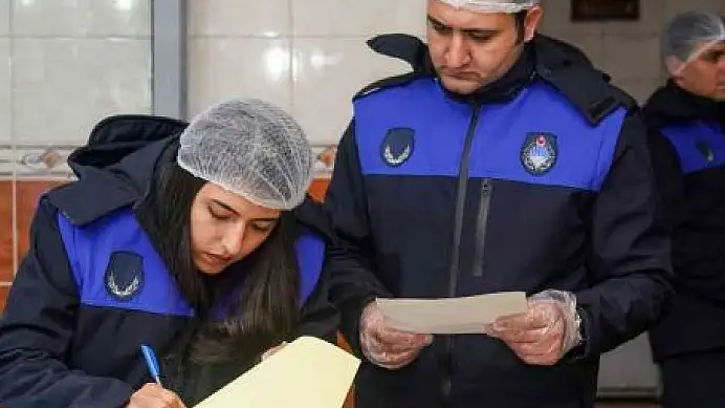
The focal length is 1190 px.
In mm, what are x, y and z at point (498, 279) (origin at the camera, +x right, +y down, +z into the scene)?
(263, 147, 2306)

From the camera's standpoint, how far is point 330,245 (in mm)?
2404

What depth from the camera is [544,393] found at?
2.35m

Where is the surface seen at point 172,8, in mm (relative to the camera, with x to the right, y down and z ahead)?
(-544, -557, 3406)

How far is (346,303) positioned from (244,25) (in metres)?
1.44

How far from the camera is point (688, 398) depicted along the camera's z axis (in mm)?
3442

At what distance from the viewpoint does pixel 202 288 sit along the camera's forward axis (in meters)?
2.08

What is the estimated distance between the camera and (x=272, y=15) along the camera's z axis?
3532 millimetres

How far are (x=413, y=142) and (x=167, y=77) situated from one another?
1.23 meters

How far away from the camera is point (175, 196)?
2.05 meters

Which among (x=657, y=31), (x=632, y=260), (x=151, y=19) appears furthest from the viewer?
(x=657, y=31)

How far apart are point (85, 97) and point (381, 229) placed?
1465mm

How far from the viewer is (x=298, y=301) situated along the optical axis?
2.18 meters

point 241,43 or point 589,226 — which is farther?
point 241,43

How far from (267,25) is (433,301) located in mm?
1779

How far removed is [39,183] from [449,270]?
1.66 m

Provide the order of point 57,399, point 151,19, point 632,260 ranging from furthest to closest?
point 151,19 > point 632,260 > point 57,399

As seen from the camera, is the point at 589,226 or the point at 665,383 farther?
the point at 665,383

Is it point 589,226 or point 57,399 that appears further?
point 589,226

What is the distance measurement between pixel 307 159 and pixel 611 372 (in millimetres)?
4193

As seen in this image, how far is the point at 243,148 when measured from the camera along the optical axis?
1995 mm

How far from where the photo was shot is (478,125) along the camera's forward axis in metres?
2.38

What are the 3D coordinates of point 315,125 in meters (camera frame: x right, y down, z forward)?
(-0.14, -0.24, 3.57)
